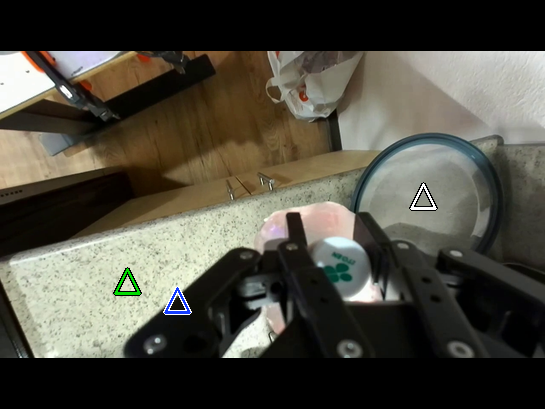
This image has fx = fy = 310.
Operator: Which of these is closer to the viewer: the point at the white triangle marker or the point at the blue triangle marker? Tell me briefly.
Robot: The point at the blue triangle marker, it seems.
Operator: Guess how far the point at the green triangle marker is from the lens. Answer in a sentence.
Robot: Its depth is about 19.7 inches.
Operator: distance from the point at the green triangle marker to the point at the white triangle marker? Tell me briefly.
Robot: About 20.8 inches.
